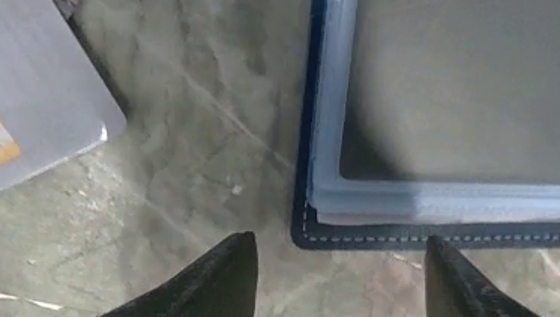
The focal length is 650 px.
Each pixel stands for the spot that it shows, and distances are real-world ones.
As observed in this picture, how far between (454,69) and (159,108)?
6.5cm

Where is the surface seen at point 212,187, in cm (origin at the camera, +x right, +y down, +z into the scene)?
(-1.5, 0.7, 15.7)

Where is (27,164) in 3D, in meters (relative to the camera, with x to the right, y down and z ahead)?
(-0.054, 0.001, 0.148)

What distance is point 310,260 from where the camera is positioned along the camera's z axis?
0.168 m

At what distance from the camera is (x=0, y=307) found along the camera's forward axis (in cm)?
16.3

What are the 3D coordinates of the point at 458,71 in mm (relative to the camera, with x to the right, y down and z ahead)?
(39, -19, 139)

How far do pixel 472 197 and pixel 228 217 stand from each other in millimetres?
59

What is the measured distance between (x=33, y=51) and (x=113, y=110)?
0.063ft

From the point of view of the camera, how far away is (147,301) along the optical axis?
0.104 m

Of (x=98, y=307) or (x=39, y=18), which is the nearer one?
(x=39, y=18)

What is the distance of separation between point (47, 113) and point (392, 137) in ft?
0.242

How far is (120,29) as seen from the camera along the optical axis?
0.464ft

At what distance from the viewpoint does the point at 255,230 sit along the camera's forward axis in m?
0.163

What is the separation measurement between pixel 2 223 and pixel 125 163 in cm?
3.1

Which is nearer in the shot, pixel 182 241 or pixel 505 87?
pixel 505 87

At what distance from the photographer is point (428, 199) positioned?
0.151 meters

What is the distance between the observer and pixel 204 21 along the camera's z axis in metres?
0.142

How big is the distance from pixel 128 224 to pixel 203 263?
4.1 centimetres

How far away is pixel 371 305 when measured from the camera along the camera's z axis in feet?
0.577

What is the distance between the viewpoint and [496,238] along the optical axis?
0.165m

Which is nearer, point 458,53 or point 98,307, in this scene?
point 458,53
